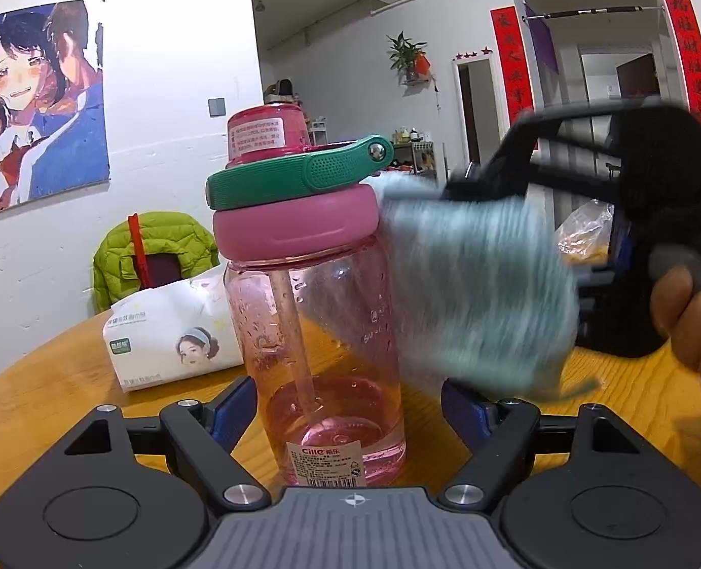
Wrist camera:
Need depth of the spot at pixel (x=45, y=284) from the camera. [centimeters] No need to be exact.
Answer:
I'd say 114 centimeters.
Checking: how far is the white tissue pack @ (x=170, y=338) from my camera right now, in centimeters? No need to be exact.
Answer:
It's roughly 31 centimeters from the lens.
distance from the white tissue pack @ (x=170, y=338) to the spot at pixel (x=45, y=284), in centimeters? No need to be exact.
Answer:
It comes to 134 centimeters.
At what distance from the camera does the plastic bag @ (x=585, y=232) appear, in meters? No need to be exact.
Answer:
It's about 0.37 meters away.
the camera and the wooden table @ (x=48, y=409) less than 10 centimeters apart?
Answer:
Nope.
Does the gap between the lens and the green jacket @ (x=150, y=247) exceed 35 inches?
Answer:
Yep.
